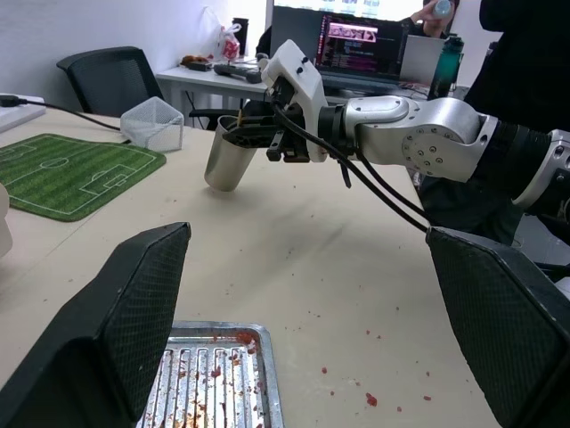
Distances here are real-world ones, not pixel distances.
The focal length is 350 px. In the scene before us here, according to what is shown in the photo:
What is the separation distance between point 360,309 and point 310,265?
7.2 centimetres

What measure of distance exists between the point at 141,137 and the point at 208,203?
220 millimetres

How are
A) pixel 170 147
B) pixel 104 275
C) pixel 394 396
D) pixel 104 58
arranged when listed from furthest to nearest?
pixel 104 58 → pixel 170 147 → pixel 394 396 → pixel 104 275

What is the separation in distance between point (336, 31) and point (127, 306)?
1.518 m

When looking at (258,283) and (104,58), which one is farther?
(104,58)

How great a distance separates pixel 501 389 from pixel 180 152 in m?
0.586

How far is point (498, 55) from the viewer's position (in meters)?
0.883

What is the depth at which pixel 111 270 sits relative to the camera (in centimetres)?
6.9

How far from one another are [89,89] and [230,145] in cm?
65.2

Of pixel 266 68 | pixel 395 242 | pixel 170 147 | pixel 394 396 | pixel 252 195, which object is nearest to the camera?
pixel 394 396

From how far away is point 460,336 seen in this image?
0.274 feet

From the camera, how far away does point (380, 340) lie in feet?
0.929

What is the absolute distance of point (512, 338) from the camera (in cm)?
6.7

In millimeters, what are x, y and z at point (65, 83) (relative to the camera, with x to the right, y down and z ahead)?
(-548, -345, 913)

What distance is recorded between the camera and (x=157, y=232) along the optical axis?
0.089 m

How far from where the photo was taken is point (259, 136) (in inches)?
14.96

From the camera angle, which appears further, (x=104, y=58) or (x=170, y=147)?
(x=104, y=58)

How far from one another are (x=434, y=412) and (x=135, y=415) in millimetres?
232

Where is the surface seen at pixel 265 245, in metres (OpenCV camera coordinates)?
(-0.013, 0.032, 0.383)

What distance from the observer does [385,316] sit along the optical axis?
1.001 ft

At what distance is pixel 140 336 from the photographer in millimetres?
68

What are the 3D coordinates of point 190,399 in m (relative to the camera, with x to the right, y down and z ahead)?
(-0.056, 0.118, 0.226)

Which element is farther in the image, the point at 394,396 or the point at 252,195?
the point at 252,195
